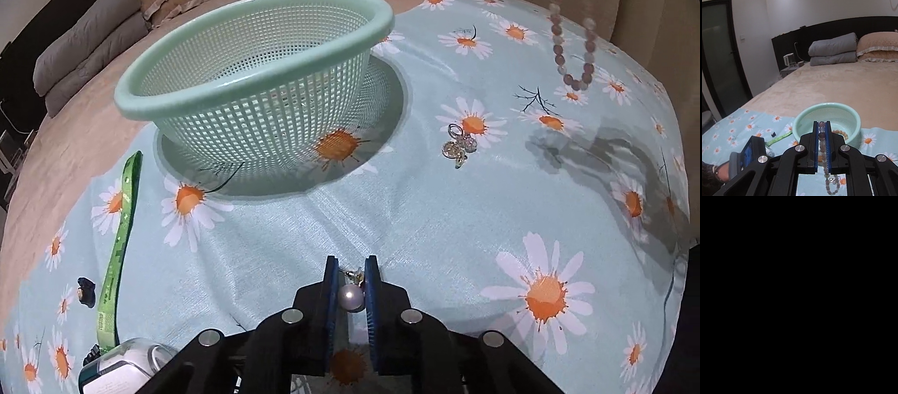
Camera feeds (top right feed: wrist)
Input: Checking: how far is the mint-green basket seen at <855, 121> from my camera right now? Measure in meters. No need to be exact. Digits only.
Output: 0.33
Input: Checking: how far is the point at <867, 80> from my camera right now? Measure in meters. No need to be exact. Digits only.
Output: 0.70
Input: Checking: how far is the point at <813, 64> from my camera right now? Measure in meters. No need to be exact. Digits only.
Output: 1.50
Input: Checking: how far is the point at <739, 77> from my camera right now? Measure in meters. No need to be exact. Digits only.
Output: 1.82
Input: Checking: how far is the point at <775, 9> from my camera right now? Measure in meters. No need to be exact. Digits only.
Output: 1.92
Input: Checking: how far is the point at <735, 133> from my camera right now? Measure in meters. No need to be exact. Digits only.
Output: 0.55
